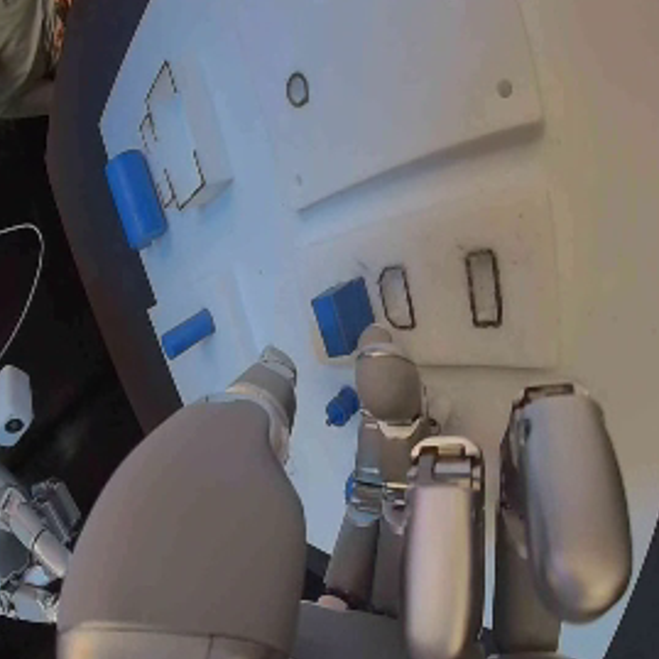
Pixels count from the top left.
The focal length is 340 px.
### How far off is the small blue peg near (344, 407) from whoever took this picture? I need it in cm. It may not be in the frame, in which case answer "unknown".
about 18.1 cm

